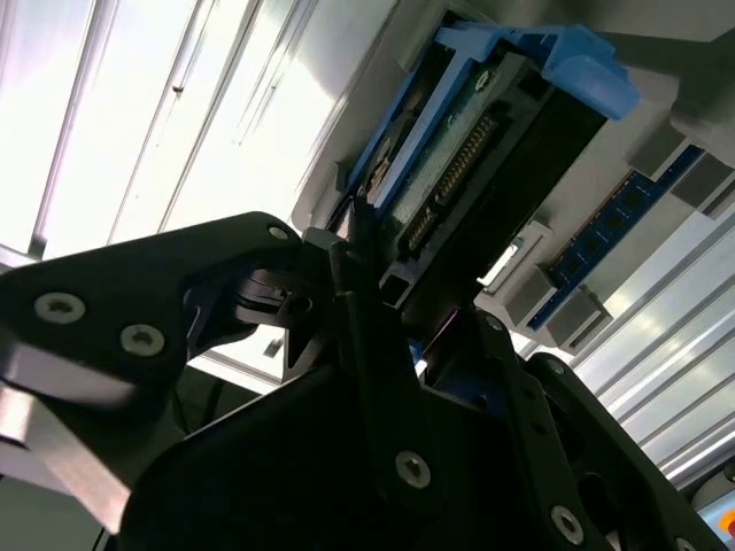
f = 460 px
line length pixel (650,294) to pixel (732,274) (m) = 0.054
straight-line distance pixel (673,210) to pixel (258,338) (m) = 0.277
Euclidean distance pixel (310,113) to pixel (427,373) (m) = 0.170
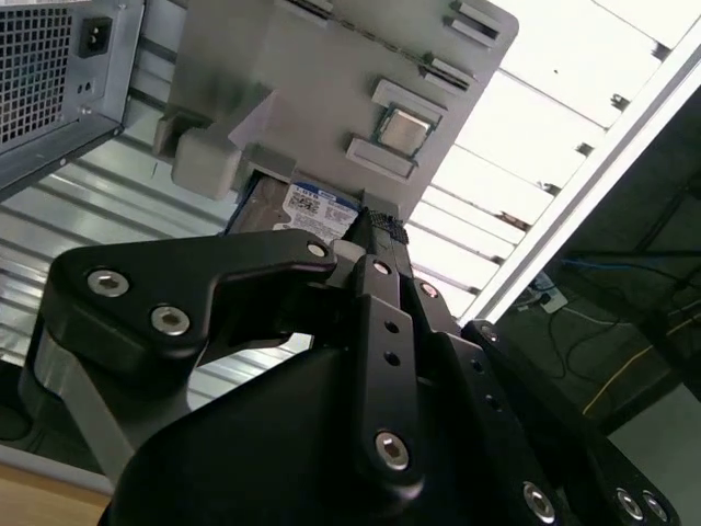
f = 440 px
line length pixel (573,449) to pixel (684,175) (m) = 1.431
straight-line distance pixel (589,369) to pixel (484,265) (m) = 1.465
Euclidean distance pixel (358,208) to pixel (662,399) (m) = 1.810
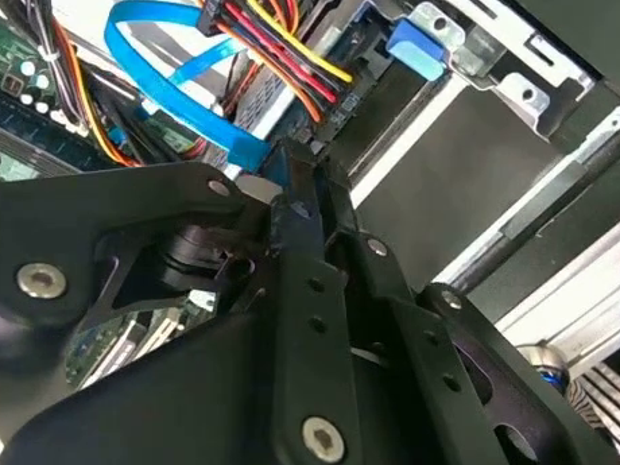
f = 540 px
line length pixel (89,411) to pixel (429,464) (m) = 0.045
straight-line distance pixel (504,15) to pixel (456,18) (m) = 0.015
Euclidean distance pixel (360,144) to pixel (54,365) (m) = 0.126
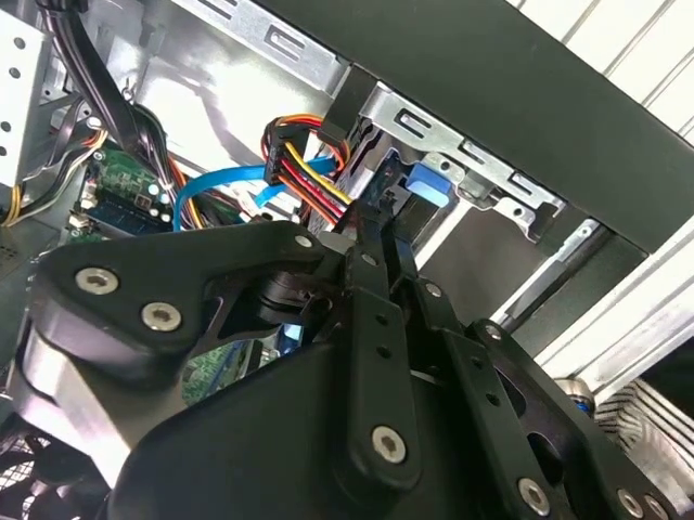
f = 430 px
line length pixel (415,242) to pixel (659,338) (m) = 0.369
straight-line distance pixel (211,476) to pixel (485,141) (m) = 0.124
Euclidean distance pixel (48,463) to pixel (349,412) (m) = 0.386
